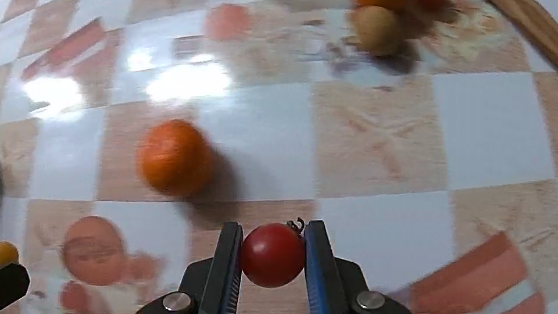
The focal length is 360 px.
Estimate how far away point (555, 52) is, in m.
0.152
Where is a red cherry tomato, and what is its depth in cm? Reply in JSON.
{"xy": [273, 254], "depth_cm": 10.9}
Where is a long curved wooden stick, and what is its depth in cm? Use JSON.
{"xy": [536, 25], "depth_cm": 16.0}
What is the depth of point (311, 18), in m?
0.205
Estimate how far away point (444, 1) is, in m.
0.190
